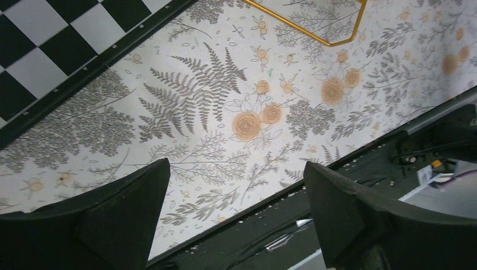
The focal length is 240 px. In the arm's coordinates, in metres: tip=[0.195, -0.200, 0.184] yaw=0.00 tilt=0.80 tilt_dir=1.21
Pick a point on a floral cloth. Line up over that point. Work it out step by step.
Floral cloth: pixel (232, 98)
Spot straight below the gripper: (191, 133)
Error right in the picture: about 0.054 m
Error up in the picture: about 0.045 m
Picture right, in the arm's axes = (cos(yaw), sin(yaw)) = (cos(0.00), sin(0.00)) = (1.000, 0.000)
Picture up, in the arm's axes = (-sin(yaw), cos(yaw)) = (0.000, 1.000)
Move = error right * picture right + error up * picture up = 0.054 * (1.000, 0.000) + 0.045 * (0.000, 1.000) = (0.054, 0.045) m
Goal = tip + move = (0.195, -0.200) + (0.054, 0.045) = (0.249, -0.155) m
Length of the move = sqrt(0.054^2 + 0.045^2) = 0.070 m
Lined up before moving (within 0.02 m)? 0.070 >= 0.02, so no
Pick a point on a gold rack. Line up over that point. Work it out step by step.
Gold rack: pixel (279, 17)
Spot straight below the gripper: (191, 133)
Error right in the picture: about 0.119 m
Error up in the picture: about 0.154 m
Picture right, in the arm's axes = (cos(yaw), sin(yaw)) = (cos(0.00), sin(0.00)) = (1.000, 0.000)
Picture up, in the arm's axes = (-sin(yaw), cos(yaw)) = (0.000, 1.000)
Move = error right * picture right + error up * picture up = 0.119 * (1.000, 0.000) + 0.154 * (0.000, 1.000) = (0.119, 0.154) m
Goal = tip + move = (0.195, -0.200) + (0.119, 0.154) = (0.314, -0.046) m
Length of the move = sqrt(0.119^2 + 0.154^2) = 0.195 m
Lined up before moving (within 0.02 m)? 0.195 >= 0.02, so no
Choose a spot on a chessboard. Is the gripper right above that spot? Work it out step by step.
Chessboard: pixel (67, 37)
Spot straight below the gripper: (191, 133)
Error right in the picture: about -0.123 m
Error up in the picture: about 0.103 m
Picture right, in the arm's axes = (cos(yaw), sin(yaw)) = (cos(0.00), sin(0.00)) = (1.000, 0.000)
Picture up, in the arm's axes = (-sin(yaw), cos(yaw)) = (0.000, 1.000)
Move = error right * picture right + error up * picture up = -0.123 * (1.000, 0.000) + 0.103 * (0.000, 1.000) = (-0.123, 0.103) m
Goal = tip + move = (0.195, -0.200) + (-0.123, 0.103) = (0.072, -0.097) m
Length of the move = sqrt((-0.123)^2 + 0.103^2) = 0.160 m
Lined up (within 0.02 m)? 0.160 >= 0.02, so no
